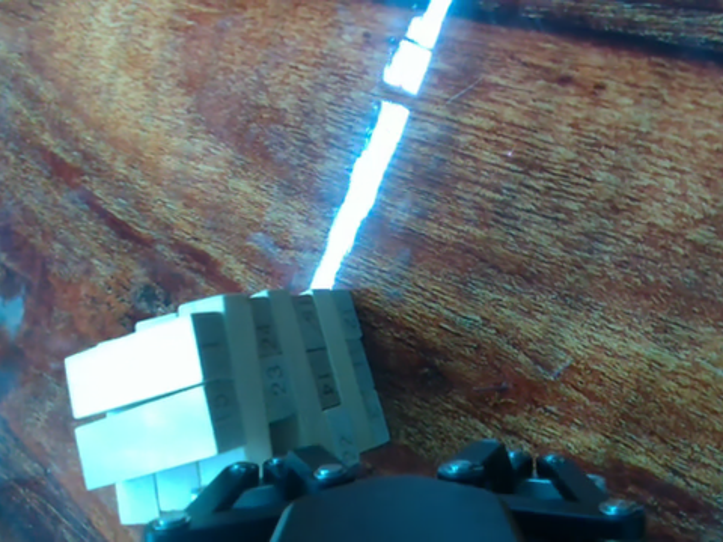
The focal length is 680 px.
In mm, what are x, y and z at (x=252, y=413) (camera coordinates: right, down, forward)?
(-41, 54, 261)

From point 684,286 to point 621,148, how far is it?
0.059 meters

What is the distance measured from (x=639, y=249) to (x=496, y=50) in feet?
0.348

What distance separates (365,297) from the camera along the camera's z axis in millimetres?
331

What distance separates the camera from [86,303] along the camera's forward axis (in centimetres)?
45.5

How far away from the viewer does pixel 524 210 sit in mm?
284

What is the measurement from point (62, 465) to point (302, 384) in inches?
10.43

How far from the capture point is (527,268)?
283mm

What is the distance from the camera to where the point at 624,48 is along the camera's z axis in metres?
0.261

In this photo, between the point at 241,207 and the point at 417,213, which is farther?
the point at 241,207

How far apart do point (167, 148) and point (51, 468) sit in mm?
235

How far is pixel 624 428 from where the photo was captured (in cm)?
26.0

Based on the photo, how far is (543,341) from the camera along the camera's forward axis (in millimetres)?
279

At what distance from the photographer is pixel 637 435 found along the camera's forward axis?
0.844 ft

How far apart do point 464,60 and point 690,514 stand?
0.676ft

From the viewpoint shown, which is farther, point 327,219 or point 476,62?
point 327,219

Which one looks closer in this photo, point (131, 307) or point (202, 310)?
point (202, 310)

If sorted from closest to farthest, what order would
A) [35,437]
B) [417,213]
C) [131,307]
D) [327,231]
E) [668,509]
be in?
1. [668,509]
2. [417,213]
3. [327,231]
4. [131,307]
5. [35,437]

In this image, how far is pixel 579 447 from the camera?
27.0cm

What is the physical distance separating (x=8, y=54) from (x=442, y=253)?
1.262 feet

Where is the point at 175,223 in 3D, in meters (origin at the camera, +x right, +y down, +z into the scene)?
(-0.109, -0.028, 0.408)

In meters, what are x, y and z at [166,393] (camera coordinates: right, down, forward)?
(-0.072, 0.045, 0.258)

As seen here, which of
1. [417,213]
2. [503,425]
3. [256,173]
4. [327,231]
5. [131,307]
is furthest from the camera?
[131,307]
